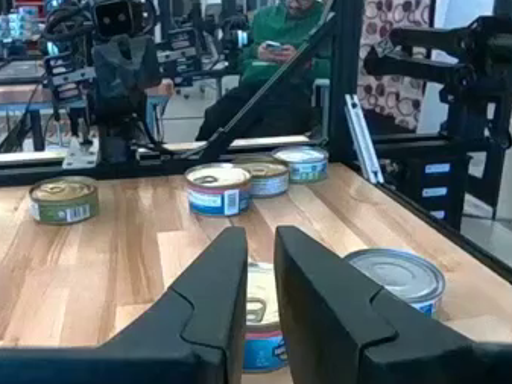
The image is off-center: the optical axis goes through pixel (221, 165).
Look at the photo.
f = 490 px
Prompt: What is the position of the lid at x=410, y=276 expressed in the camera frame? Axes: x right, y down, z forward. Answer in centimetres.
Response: (15.5, 9.1, 39.9)

